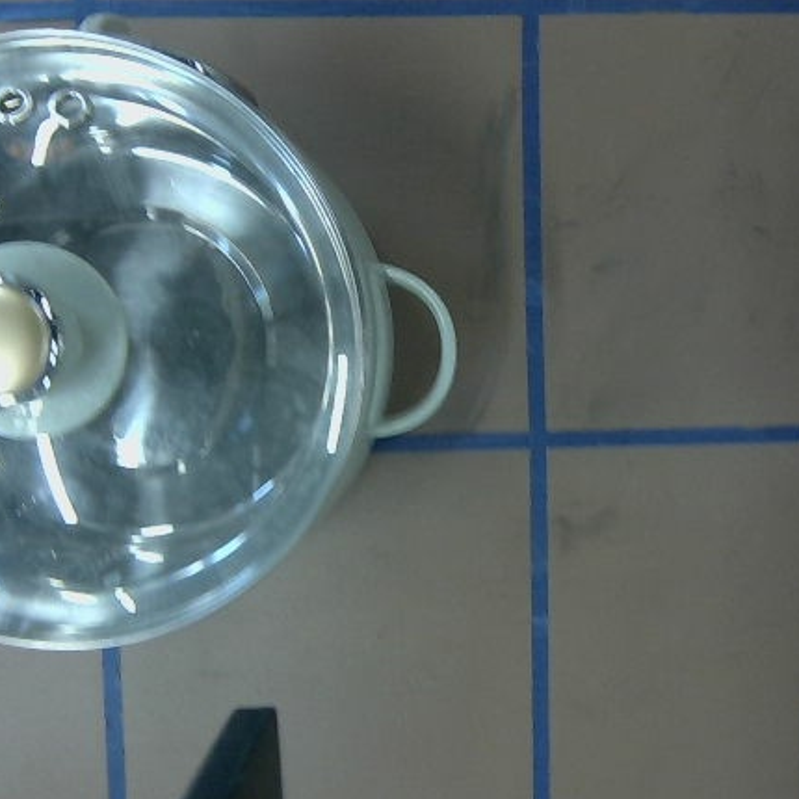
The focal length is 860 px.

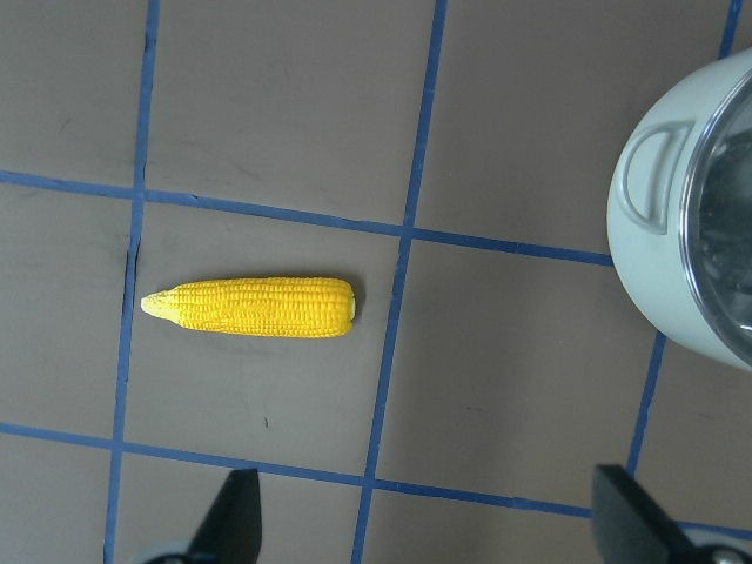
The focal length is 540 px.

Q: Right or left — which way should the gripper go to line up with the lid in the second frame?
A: Right
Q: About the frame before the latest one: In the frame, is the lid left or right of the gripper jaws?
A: Left
